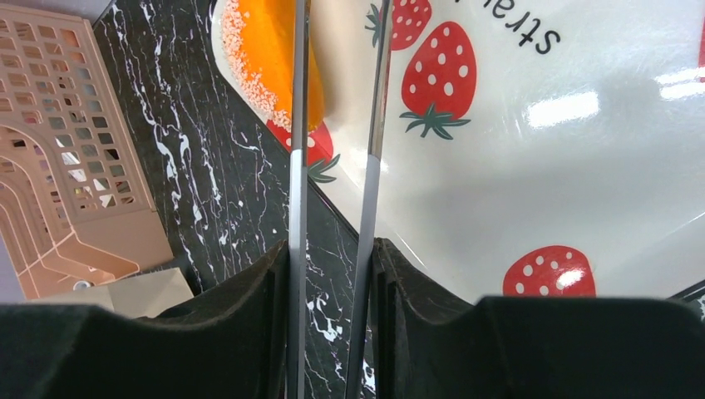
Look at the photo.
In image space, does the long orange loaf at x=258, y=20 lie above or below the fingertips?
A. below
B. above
B
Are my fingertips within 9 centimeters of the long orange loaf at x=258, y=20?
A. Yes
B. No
B
